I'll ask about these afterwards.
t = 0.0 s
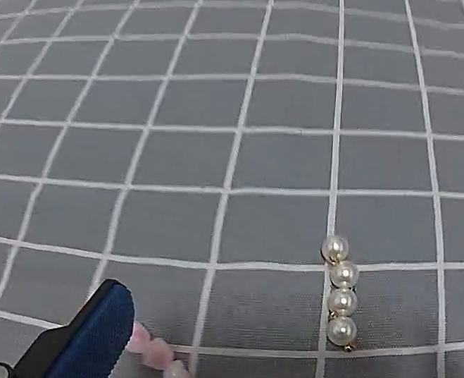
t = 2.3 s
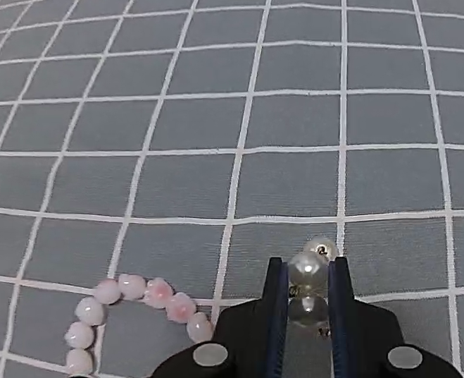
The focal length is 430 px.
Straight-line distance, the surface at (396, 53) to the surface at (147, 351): 8.2 inches.
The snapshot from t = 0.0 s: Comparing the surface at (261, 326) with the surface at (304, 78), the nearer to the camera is the surface at (261, 326).
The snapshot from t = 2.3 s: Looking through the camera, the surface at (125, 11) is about 11.1 inches away.
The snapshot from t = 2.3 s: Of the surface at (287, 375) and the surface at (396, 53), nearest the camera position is the surface at (287, 375).
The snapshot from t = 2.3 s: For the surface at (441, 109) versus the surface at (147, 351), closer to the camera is the surface at (147, 351).
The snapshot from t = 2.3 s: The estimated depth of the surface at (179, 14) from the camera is 10.7 inches.
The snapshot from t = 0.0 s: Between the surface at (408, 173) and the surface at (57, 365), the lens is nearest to the surface at (57, 365).
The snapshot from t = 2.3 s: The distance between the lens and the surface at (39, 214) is 8.3 inches.
